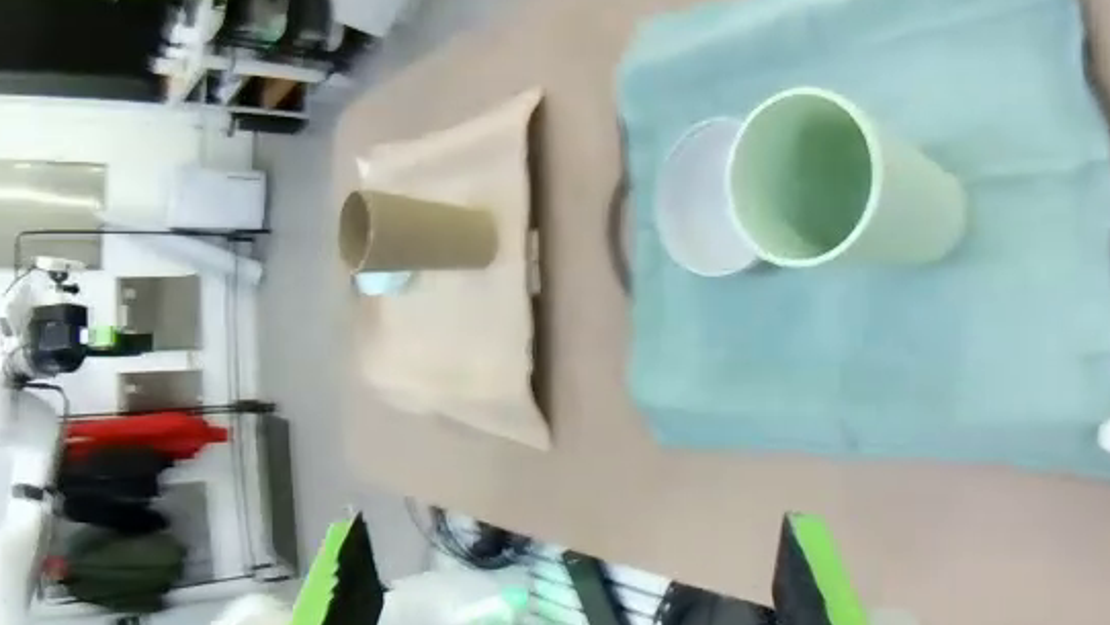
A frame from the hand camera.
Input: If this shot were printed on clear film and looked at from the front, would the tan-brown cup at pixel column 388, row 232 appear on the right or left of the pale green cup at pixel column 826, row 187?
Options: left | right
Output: left
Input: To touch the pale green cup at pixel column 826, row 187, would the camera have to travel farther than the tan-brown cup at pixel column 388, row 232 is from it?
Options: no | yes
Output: no
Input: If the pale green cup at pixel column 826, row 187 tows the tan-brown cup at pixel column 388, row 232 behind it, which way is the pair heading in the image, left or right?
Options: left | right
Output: right
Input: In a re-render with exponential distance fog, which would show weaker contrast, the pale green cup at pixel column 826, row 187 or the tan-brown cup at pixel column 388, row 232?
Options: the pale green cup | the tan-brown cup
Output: the tan-brown cup
